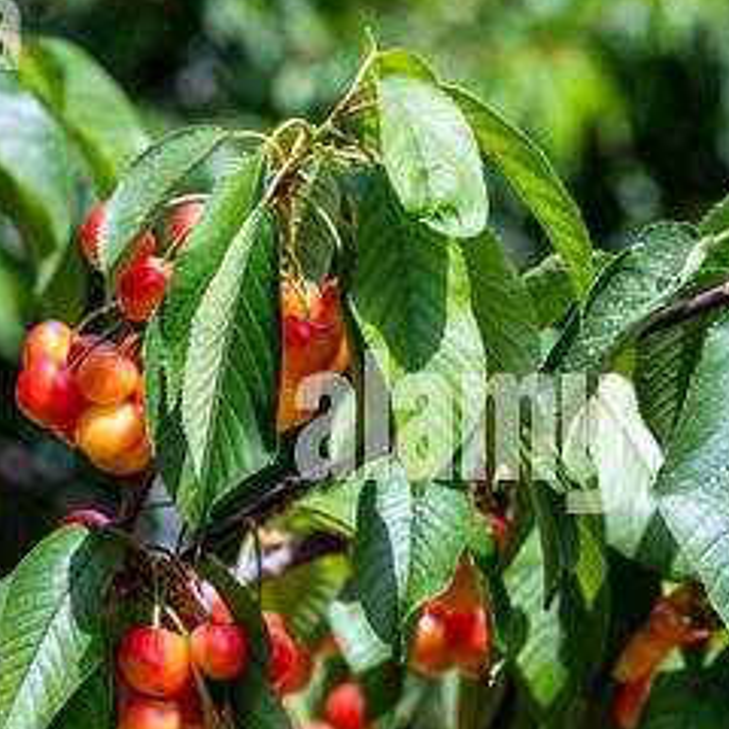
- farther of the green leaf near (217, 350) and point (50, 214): Point (50, 214)
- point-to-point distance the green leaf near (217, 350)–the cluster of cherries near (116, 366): 7.8cm
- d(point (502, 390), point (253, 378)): 9.8cm
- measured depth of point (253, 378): 102.9cm
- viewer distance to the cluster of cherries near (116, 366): 108.6cm
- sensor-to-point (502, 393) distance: 108.1cm
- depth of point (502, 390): 108.1cm
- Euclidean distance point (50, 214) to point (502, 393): 39.7cm
